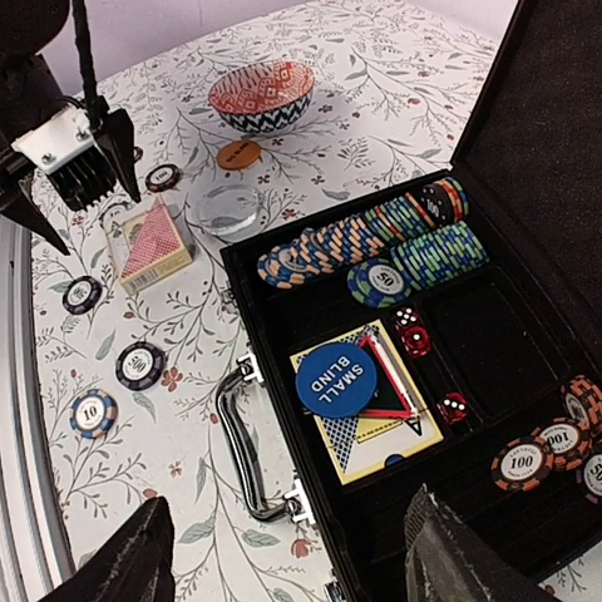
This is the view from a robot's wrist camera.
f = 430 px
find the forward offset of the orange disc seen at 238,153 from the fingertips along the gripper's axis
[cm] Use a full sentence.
The forward distance from the fingertips along the tool axis to the orange disc seen at 238,153 is 40.1 centimeters.
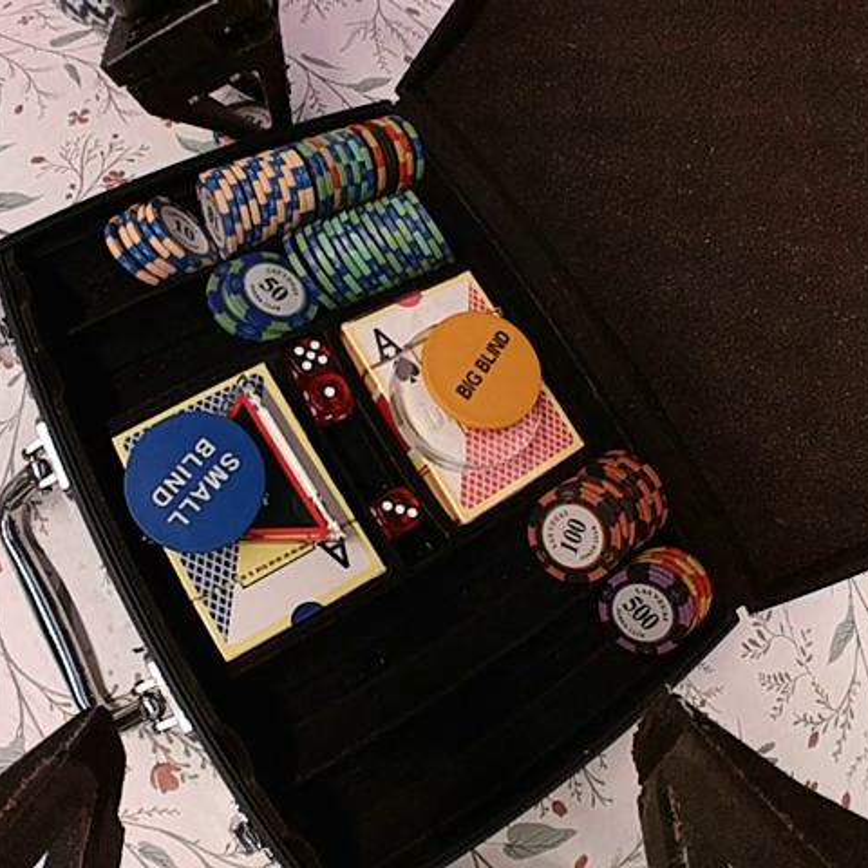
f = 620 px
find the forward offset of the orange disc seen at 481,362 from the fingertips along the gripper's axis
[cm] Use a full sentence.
The forward distance from the fingertips along the tool axis to the orange disc seen at 481,362 is 15.6 centimeters.
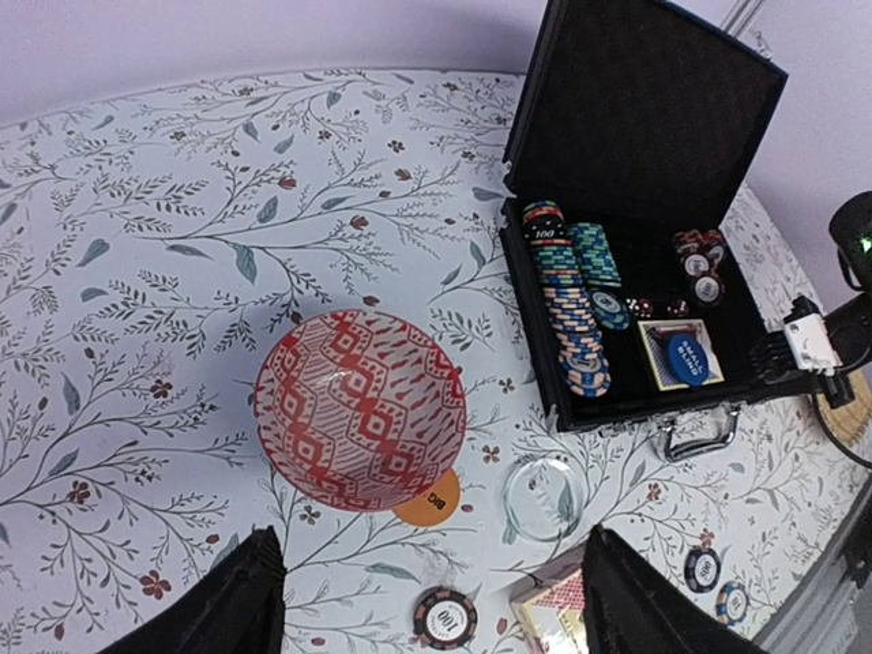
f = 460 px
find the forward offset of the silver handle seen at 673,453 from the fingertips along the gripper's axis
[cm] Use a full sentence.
The forward distance from the fingertips along the tool axis to the silver handle seen at 673,453 is 20.2 centimeters.
